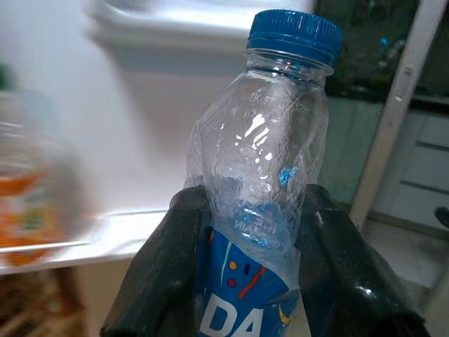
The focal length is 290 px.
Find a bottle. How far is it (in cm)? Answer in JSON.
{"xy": [256, 150], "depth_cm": 7.9}
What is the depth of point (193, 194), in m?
0.084
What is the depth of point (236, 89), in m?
0.085
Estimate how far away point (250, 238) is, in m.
0.076
